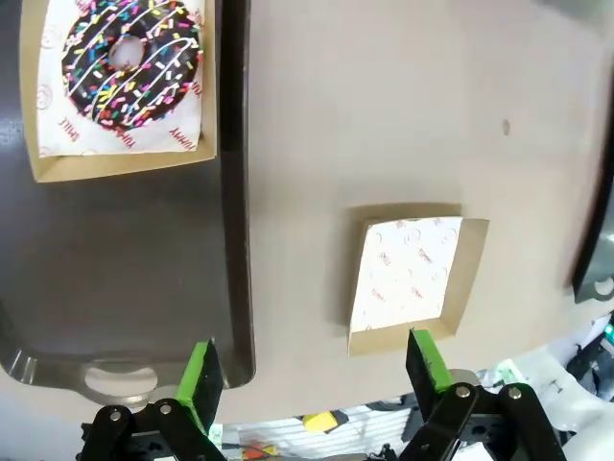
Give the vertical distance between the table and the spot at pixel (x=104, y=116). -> 4.3 centimeters
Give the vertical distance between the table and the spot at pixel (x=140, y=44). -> 4.6 centimeters
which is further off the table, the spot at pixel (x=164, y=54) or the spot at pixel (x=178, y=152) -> The spot at pixel (x=164, y=54)
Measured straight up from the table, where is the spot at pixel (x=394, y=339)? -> 1.8 centimeters
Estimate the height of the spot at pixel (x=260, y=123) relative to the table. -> 0.0 centimeters
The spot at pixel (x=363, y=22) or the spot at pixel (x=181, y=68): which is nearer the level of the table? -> The spot at pixel (x=363, y=22)
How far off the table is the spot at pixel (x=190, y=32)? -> 4.4 centimeters
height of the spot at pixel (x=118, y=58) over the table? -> 4.3 centimeters
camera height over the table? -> 25.8 centimeters
